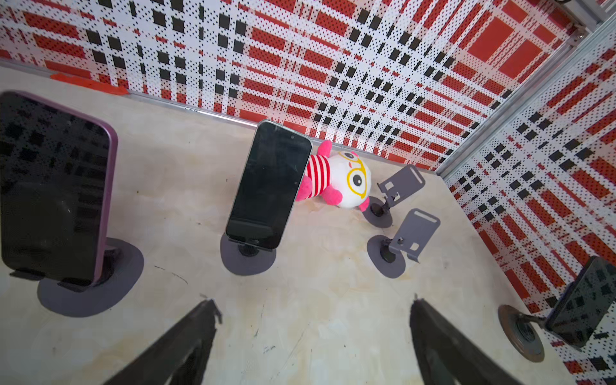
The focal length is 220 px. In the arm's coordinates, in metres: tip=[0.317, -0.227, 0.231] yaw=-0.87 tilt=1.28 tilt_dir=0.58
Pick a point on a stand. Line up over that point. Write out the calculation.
Stand: pixel (247, 260)
Going straight down, the gripper lands at: (234, 382)
Offset right in the image ~ -0.013 m (measured parallel to the ground, though from here the point appears right of the landing spot)
Offset up in the image ~ 0.132 m
Image right, in the arm's axes = (cos(yaw), sin(yaw)) = (cos(-0.87), sin(-0.87)) = (0.645, -0.764)
Image up, in the arm's axes = (-sin(yaw), cos(yaw)) = (0.764, 0.645)
Move = offset right * image right + offset up * image up = -0.013 * (0.645, -0.764) + 0.132 * (0.764, 0.645) = (0.092, 0.095) m
Target = tip + move = (0.317, -0.227) + (0.092, 0.095) = (0.409, -0.132) m
Distance to move = sqrt(0.092**2 + 0.095**2) = 0.132 m
Lined up before moving (within 0.02 m)? 0.132 >= 0.02, so no
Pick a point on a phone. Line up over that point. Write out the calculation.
Phone: pixel (281, 149)
Going straight down, the gripper lands at: (234, 382)
Offset right in the image ~ -0.013 m (measured parallel to the ground, though from here the point appears right of the landing spot)
Offset up in the image ~ 0.189 m
Image right, in the arm's axes = (cos(yaw), sin(yaw)) = (cos(-0.87), sin(-0.87)) = (0.645, -0.764)
Image up, in the arm's axes = (-sin(yaw), cos(yaw)) = (0.764, 0.645)
Move = offset right * image right + offset up * image up = -0.013 * (0.645, -0.764) + 0.189 * (0.764, 0.645) = (0.136, 0.132) m
Target = tip + move = (0.317, -0.227) + (0.136, 0.132) = (0.453, -0.095) m
Distance to move = sqrt(0.136**2 + 0.132**2) = 0.190 m
Lined up before moving (within 0.02 m)? 0.190 >= 0.02, so no
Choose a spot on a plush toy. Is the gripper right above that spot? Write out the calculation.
Plush toy: pixel (337, 175)
Going straight down, the gripper lands at: (234, 382)
Offset right in the image ~ 0.113 m
Offset up in the image ~ 0.284 m
Image right, in the arm's axes = (cos(yaw), sin(yaw)) = (cos(-0.87), sin(-0.87)) = (0.645, -0.764)
Image up, in the arm's axes = (-sin(yaw), cos(yaw)) = (0.764, 0.645)
Move = offset right * image right + offset up * image up = 0.113 * (0.645, -0.764) + 0.284 * (0.764, 0.645) = (0.290, 0.097) m
Target = tip + move = (0.317, -0.227) + (0.290, 0.097) = (0.607, -0.130) m
Distance to move = sqrt(0.290**2 + 0.097**2) = 0.306 m
Lined up (within 0.02 m)? 0.306 >= 0.02, so no
